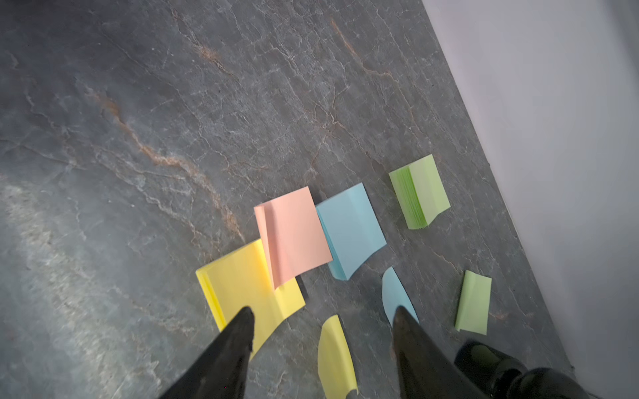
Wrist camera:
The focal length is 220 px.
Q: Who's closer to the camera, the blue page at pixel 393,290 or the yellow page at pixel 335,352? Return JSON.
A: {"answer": "yellow page"}
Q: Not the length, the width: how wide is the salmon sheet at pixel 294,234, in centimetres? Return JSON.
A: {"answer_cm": 6.2}
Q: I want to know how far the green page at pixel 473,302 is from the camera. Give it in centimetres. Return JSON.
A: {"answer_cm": 32.1}
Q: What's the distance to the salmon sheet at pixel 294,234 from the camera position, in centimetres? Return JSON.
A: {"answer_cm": 22.7}
